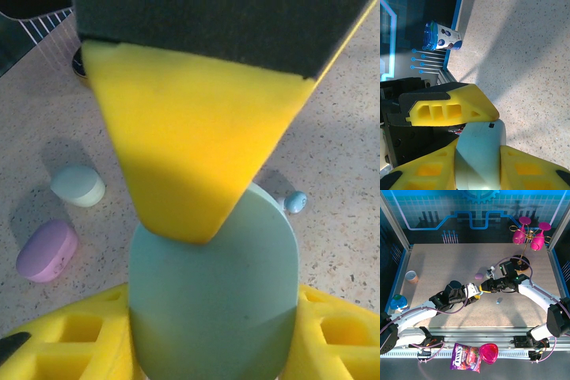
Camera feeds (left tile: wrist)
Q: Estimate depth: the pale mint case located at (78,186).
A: 32 centimeters
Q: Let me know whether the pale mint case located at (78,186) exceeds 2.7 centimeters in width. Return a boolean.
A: true
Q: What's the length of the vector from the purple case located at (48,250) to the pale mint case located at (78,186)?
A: 7 centimeters
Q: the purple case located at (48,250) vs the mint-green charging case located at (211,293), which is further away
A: the purple case
